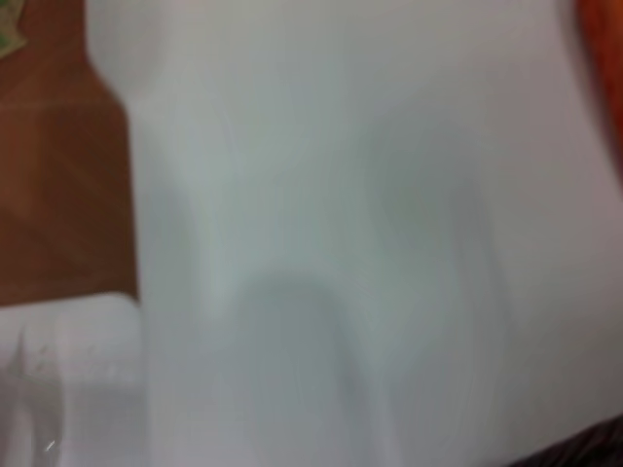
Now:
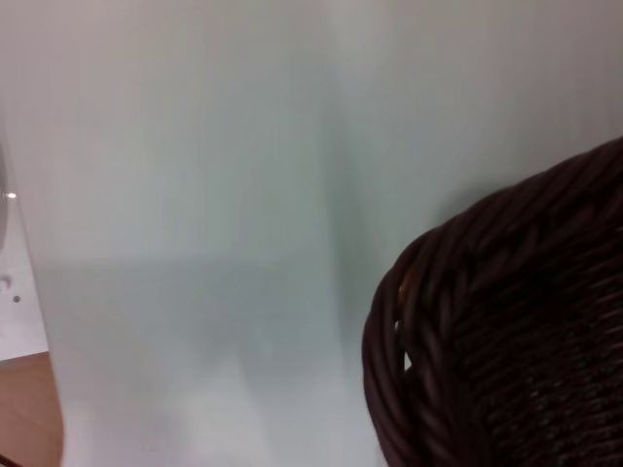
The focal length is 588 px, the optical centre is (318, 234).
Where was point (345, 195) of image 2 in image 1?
out of view
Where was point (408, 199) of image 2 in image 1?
out of view
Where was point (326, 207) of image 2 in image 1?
out of view
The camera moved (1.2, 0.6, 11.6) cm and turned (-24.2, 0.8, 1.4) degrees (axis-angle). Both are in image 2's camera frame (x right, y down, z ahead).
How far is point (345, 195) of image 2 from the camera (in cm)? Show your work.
In image 1: out of view, so can't triangulate
Depth by eye ≈ 30.4 cm
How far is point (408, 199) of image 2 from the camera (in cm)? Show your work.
In image 1: out of view, so can't triangulate
Depth by eye ≈ 30.1 cm
